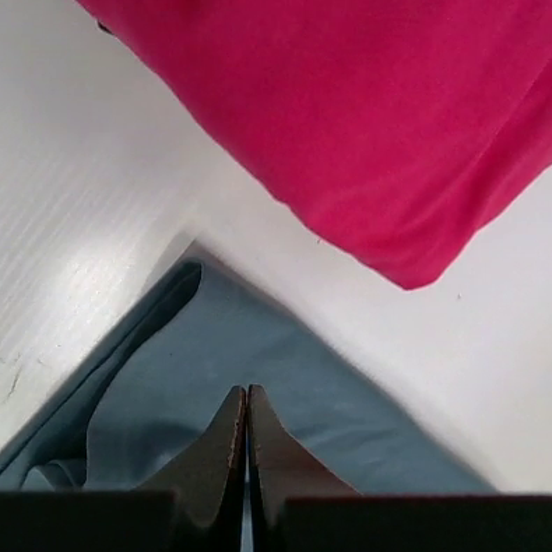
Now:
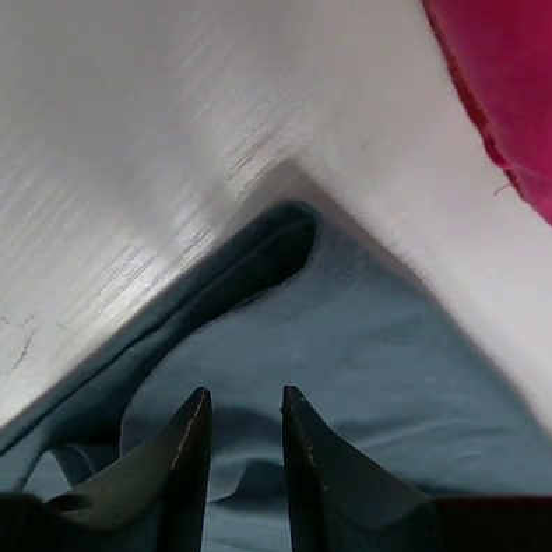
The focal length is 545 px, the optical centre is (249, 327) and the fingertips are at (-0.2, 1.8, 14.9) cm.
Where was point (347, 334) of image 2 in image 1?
[244, 352]
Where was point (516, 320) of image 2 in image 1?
[368, 336]
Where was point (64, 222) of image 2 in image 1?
[42, 283]
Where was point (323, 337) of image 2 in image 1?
[227, 355]
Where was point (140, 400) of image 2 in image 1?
[99, 415]
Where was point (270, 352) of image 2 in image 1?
[191, 371]
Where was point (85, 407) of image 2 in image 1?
[60, 428]
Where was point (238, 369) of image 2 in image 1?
[170, 387]
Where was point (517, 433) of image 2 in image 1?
[401, 435]
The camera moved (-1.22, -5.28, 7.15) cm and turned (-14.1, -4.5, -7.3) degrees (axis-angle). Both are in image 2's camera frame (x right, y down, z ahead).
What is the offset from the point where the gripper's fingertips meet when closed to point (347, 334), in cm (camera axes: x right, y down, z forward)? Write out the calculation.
Match in image 1: (244, 352)
Lens distortion: small
Without the rotation = (244, 352) rotated by (14.1, 4.5, 7.3) degrees = (293, 219)
Parallax in y = 219 - 334 = -115 px
Pixels from centre = 219 - 327 = -108 px
Depth = (focal length · move down - pixels from centre · move ahead) / parallax = (545 · (-5.28) - (-108) · 7.15) / (-115) = (-2877.6 - (-772.2)) / (-115) = -2105.4 / (-115) = 18.3 cm
Right of the camera = (x - centre x) · depth / focal length = (347 - 249) · 18.3 / 545 = 3.3 cm
Down from the camera = (y - centre y) · depth / focal length = (334 - 327) · 18.3 / 545 = 0.2 cm
Offset = (right, down, depth) - fingertips = (3.3, 0.2, 18.3) - (-0.2, 1.8, 14.9) = (3.5, -1.6, 3.4) cm
Would the fingertips close on that exact spot? no
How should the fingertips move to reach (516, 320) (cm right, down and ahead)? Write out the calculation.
Match in image 1: (368, 336)
Lens distortion: small
Without the rotation = (368, 336) rotated by (14.1, 4.5, 7.3) degrees = (424, 218)
Parallax in y = 218 - 320 = -102 px
Pixels from centre = 218 - 327 = -109 px
Depth = (focal length · move down - pixels from centre · move ahead) / parallax = (545 · (-5.28) - (-109) · 7.15) / (-102) = (-2877.6 - (-779.35)) / (-102) = -2098.25 / (-102) = 20.6 cm
Right of the camera = (x - centre x) · depth / focal length = (516 - 249) · 20.6 / 545 = 10.1 cm
Down from the camera = (y - centre y) · depth / focal length = (320 - 327) · 20.6 / 545 = -0.3 cm
Offset = (right, down, depth) - fingertips = (10.1, -0.3, 20.6) - (-0.2, 1.8, 14.9) = (10.3, -2.1, 5.7) cm
Would the fingertips close on that exact spot? no
